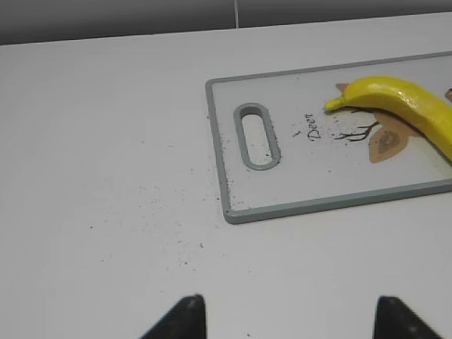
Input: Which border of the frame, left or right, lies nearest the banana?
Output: right
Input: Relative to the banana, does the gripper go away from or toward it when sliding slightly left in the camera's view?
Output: away from
